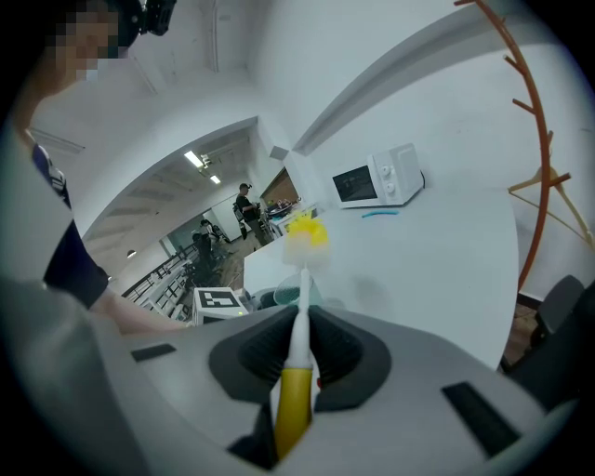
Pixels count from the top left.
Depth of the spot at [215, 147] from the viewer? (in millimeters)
About 2875 mm.
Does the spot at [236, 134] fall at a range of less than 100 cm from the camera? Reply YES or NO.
NO.
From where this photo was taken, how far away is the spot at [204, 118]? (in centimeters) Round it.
About 125 cm.
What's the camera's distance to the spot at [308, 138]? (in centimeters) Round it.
About 139 cm.
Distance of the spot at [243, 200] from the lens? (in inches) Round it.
About 115 in.
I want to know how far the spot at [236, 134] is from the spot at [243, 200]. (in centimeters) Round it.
About 180 cm.
